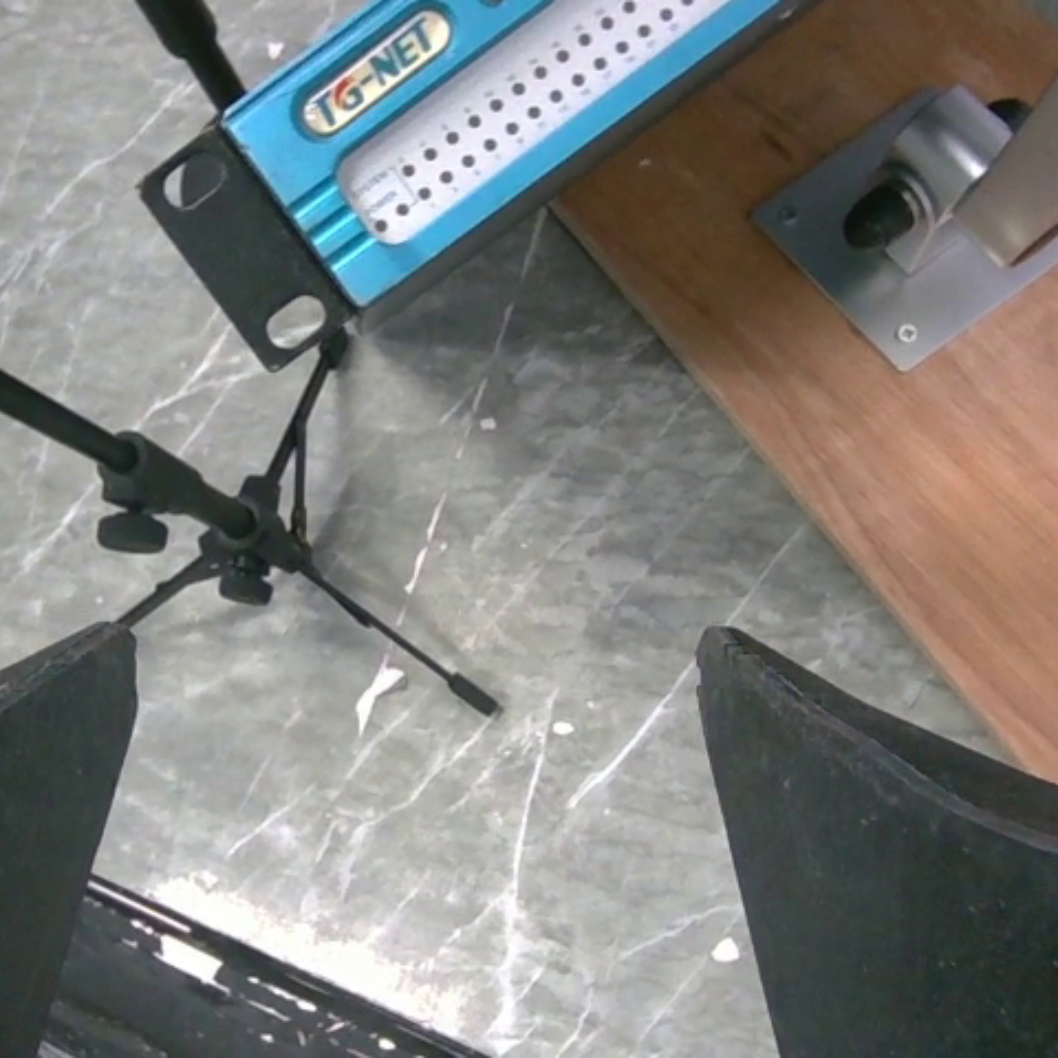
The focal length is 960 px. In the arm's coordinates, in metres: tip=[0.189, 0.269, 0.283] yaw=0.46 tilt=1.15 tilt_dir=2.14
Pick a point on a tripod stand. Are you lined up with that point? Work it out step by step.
Tripod stand: pixel (234, 530)
Going straight down, the gripper lands at: (595, 737)
Offset right in the image ~ -0.128 m
Offset up in the image ~ 0.077 m
Image right, in the arm's axes = (cos(yaw), sin(yaw)) = (cos(0.46), sin(0.46)) = (0.896, 0.444)
Image up, in the arm's axes = (-sin(yaw), cos(yaw)) = (-0.444, 0.896)
Move = offset right * image right + offset up * image up = -0.128 * (0.896, 0.444) + 0.077 * (-0.444, 0.896) = (-0.149, 0.012) m
New position = tip + move = (0.189, 0.269) + (-0.149, 0.012) = (0.040, 0.281) m
Distance to move = sqrt((-0.149)**2 + 0.012**2) = 0.149 m
Lined up (within 0.02 m)? 0.149 >= 0.02, so no
